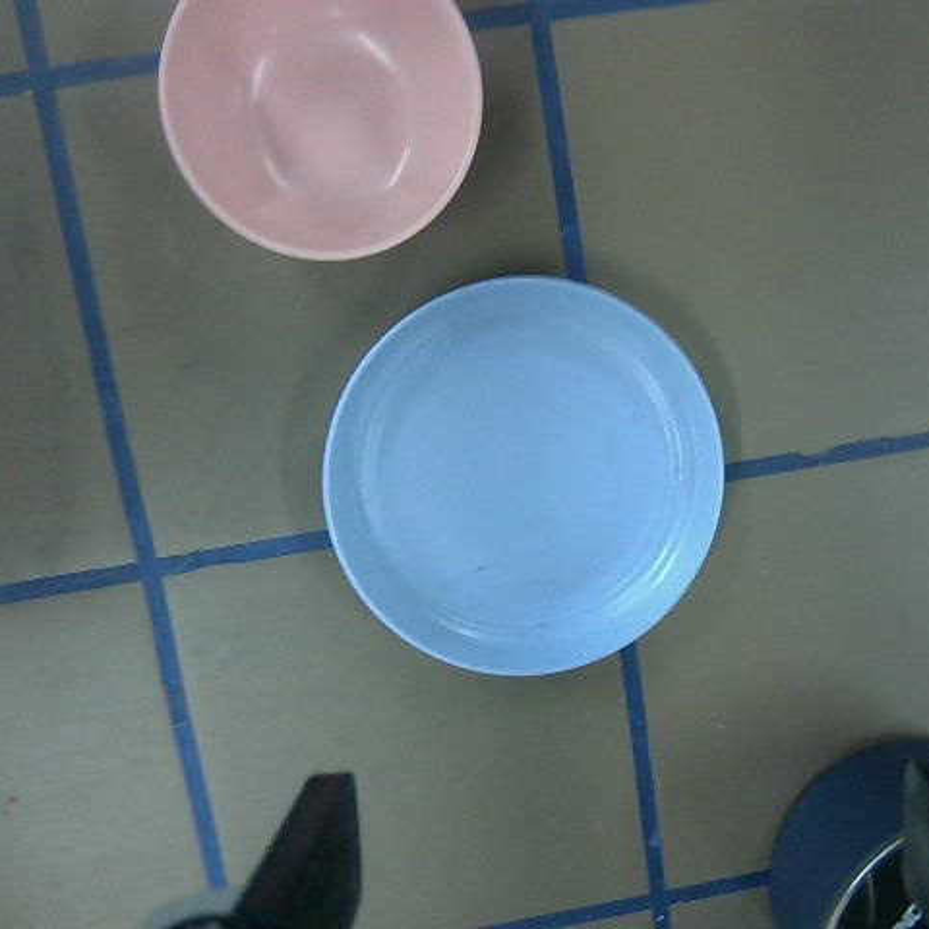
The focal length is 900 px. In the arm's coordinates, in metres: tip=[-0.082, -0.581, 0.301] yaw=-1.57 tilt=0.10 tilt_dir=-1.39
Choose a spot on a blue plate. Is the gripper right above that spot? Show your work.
Blue plate: pixel (523, 459)
Where the gripper would land: (523, 520)
Error right in the picture ≈ 0.001 m
Error up in the picture ≈ 0.032 m
Picture right, in the arm's axes = (cos(yaw), sin(yaw)) = (cos(-1.57), sin(-1.57)) = (0.001, -1.000)
Picture up, in the arm's axes = (-sin(yaw), cos(yaw)) = (1.000, 0.001)
Move = error right · picture right + error up · picture up = 0.001 · (0.001, -1.000) + 0.032 · (1.000, 0.001) = (0.032, -0.001) m
Target = tip + move = (-0.082, -0.581) + (0.032, -0.001) = (-0.050, -0.582) m
Length of the move = √(0.032² + (-0.001)²) = 0.032 m
Lined up (within 0.02 m)? 0.032 ≥ 0.02, so no
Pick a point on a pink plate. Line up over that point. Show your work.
Pink plate: pixel (320, 117)
Where the gripper would land: (523, 520)
Error right in the picture ≈ -0.093 m
Error up in the picture ≈ 0.201 m
Picture right, in the arm's axes = (cos(yaw), sin(yaw)) = (cos(-1.57), sin(-1.57)) = (0.001, -1.000)
Picture up, in the arm's axes = (-sin(yaw), cos(yaw)) = (1.000, 0.001)
Move = error right · picture right + error up · picture up = -0.093 · (0.001, -1.000) + 0.201 · (1.000, 0.001) = (0.201, 0.093) m
Target = tip + move = (-0.082, -0.581) + (0.201, 0.093) = (0.119, -0.488) m
Length of the move = √(0.201² + 0.093²) = 0.221 m
Already lined up (within 0.02 m)? 0.221 ≥ 0.02, so no
